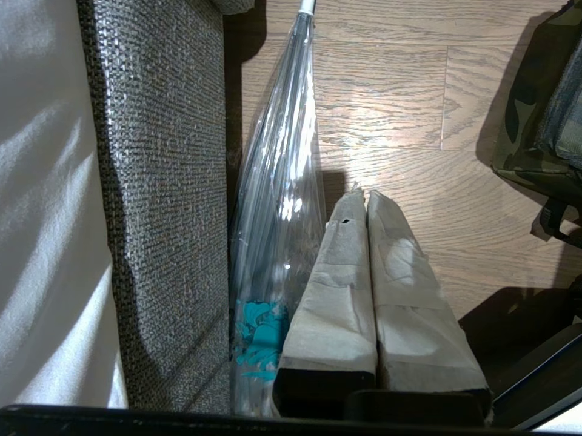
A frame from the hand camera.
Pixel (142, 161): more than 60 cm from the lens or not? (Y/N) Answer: N
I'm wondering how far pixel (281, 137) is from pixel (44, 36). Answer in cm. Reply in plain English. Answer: Straight line: 33.4 cm.
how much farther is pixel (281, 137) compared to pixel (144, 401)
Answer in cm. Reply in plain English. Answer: The gap is 23.4 cm.
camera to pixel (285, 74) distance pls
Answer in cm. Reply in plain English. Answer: I'd estimate 49.6 cm.
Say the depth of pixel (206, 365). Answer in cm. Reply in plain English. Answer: 37.5 cm, roughly.
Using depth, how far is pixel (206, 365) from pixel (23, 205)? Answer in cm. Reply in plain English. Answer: Around 25.6 cm.
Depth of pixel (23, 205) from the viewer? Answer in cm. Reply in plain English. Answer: About 16.5 cm.
